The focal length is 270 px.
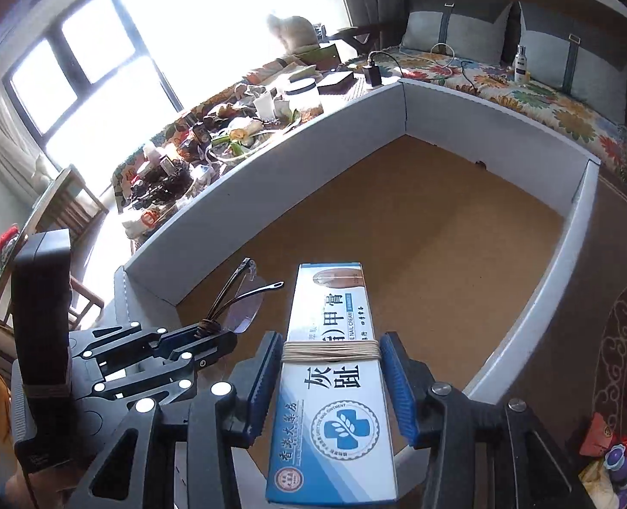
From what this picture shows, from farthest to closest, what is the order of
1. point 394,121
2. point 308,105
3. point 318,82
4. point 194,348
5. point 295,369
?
1. point 318,82
2. point 308,105
3. point 394,121
4. point 194,348
5. point 295,369

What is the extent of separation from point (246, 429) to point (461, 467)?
62 mm

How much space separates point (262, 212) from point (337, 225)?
0.317ft

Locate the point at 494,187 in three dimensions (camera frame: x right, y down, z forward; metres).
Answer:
(0.236, -0.092, 0.281)

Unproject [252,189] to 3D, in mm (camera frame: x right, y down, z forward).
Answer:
(-73, -78, 303)

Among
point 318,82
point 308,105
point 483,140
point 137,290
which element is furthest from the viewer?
point 318,82

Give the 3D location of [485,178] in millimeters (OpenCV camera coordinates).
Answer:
(232, -109, 295)

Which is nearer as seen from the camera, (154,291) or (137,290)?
(137,290)

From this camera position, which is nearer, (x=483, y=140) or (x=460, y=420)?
(x=460, y=420)

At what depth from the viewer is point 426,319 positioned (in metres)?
0.220

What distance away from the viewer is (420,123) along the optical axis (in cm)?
35.7

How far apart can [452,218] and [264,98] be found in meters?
0.628

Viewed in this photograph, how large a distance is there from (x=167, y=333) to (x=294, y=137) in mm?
248

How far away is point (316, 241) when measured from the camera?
310 mm

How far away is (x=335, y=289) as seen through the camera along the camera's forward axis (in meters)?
0.140

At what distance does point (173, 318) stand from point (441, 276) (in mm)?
313

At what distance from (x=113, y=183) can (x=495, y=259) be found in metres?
1.269

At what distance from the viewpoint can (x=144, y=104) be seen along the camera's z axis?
81.20 inches

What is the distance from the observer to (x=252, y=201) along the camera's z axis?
0.313 m

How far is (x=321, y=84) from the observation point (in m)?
0.789

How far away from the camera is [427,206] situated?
29.4cm

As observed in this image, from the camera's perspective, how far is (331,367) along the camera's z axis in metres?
0.103

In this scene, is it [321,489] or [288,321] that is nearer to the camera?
[321,489]
